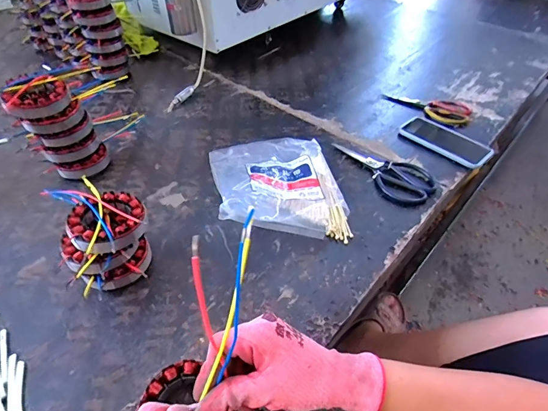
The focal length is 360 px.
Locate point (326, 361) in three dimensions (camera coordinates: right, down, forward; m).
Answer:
(0.043, 0.126, 0.297)

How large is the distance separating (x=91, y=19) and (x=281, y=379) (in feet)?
2.69

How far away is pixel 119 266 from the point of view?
458mm

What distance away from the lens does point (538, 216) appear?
1.26 m

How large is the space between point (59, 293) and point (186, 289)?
6.22 inches

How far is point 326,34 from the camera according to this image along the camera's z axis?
1141 mm

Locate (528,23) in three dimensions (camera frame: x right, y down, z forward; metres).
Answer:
(0.899, -0.640, 1.224)

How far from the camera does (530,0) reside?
3.893ft

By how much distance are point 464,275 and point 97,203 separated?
1.08m

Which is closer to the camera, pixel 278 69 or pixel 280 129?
pixel 280 129

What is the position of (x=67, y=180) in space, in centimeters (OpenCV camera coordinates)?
(-35.0, -4.4, 61.9)

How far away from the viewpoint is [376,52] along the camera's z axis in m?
1.06

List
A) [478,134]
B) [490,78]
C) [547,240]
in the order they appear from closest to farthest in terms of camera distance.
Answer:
[478,134]
[490,78]
[547,240]

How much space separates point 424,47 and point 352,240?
0.84 meters

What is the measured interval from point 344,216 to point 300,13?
78.5cm

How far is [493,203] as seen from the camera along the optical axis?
1.31 m

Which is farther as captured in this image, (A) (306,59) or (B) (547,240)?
(B) (547,240)

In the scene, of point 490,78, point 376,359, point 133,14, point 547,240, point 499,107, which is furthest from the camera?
point 547,240

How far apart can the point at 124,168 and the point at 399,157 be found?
0.50m

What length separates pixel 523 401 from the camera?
0.29 meters

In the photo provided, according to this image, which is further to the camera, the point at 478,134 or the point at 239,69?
the point at 239,69

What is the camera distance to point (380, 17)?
1.33m

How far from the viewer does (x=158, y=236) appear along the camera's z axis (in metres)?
0.54
